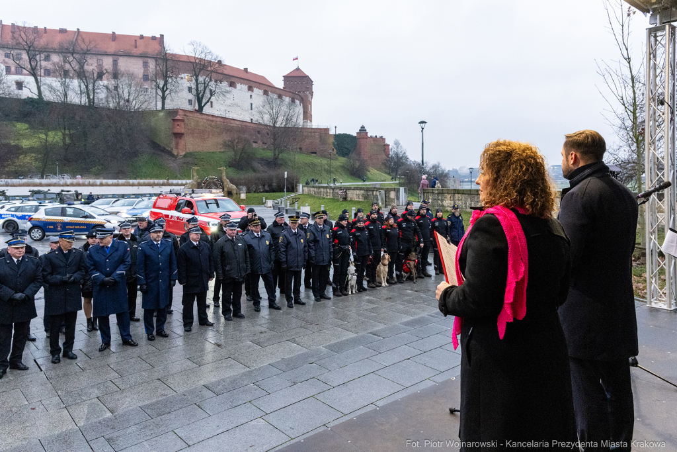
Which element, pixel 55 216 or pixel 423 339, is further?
pixel 55 216

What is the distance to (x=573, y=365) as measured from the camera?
3.11m

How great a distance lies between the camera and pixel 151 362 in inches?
261

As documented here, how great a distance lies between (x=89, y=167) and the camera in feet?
212

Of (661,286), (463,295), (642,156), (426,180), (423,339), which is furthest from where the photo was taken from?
(426,180)

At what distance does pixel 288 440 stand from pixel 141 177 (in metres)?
66.1

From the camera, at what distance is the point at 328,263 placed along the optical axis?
10930 millimetres

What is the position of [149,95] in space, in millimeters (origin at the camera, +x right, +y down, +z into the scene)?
(-30038, -20727, 76812)

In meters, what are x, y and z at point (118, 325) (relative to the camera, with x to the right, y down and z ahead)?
(-3.38, 1.52, 7.42)

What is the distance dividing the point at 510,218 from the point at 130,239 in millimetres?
8614

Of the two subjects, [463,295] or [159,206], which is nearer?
[463,295]

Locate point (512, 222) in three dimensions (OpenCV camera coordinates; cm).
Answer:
(76, -1, 211)

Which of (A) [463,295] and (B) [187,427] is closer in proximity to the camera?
(A) [463,295]

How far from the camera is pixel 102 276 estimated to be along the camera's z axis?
7.35 metres

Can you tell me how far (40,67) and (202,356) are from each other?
8095 centimetres

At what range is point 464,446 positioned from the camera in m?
2.28

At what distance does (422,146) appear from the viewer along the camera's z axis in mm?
33594

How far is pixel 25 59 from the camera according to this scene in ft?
241

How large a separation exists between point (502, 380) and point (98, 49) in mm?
91098

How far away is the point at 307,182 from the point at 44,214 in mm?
42776

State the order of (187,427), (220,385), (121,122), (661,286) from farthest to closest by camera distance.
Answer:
(121,122) → (661,286) → (220,385) → (187,427)

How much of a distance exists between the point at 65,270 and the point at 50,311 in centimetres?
61

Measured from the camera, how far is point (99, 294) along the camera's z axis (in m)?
7.28
